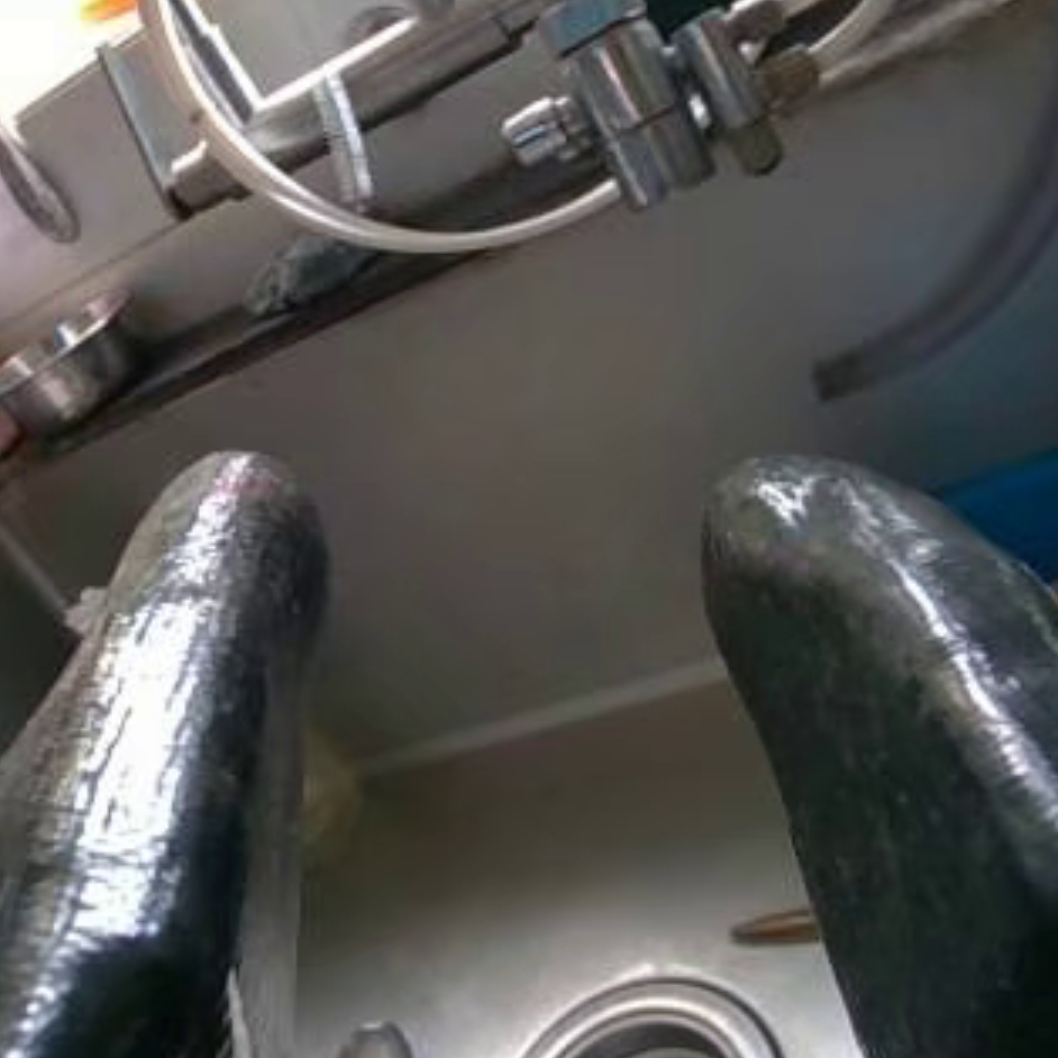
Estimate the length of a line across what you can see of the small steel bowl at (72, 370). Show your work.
Physical size ≈ 6.8 cm
Endpoints: (11, 413), (127, 332)
Size in the image = sqrt((127 - 11)^2 + (413 - 332)^2) = 141 px
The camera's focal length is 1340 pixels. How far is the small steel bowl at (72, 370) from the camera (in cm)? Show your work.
Distance from the camera = focal length * physical size / size in the image = 1340 * 6.8 / 141 = 64.6 cm
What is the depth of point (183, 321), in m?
0.643
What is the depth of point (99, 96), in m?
0.602
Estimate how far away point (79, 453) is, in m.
0.614
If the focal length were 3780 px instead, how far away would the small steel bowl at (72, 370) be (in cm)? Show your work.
Distance from the camera = focal length * physical size / size in the image = 3780 * 6.8 / 141 = 182.3 cm
